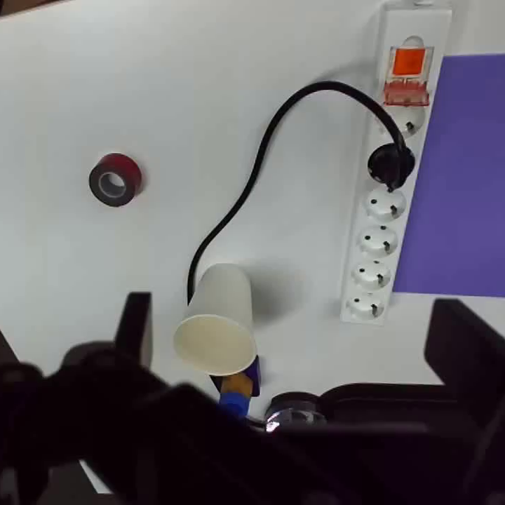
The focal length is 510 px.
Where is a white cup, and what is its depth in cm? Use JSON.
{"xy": [216, 342], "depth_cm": 54.7}
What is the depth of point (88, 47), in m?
0.490
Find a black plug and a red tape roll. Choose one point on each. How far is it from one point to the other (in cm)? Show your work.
Black plug: pixel (386, 165), depth ≈ 45.2 cm
Red tape roll: pixel (116, 180), depth ≈ 54.0 cm
Gap in the image plane ≈ 25.1 cm
Depth gap = 54.0 - 45.2 = 8.8 cm
Straight-line distance = √(gap in the image plane² + depth gap²) = √(25.1² + 8.8²) = 26.6 cm
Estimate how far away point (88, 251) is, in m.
0.630
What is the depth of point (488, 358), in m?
0.128
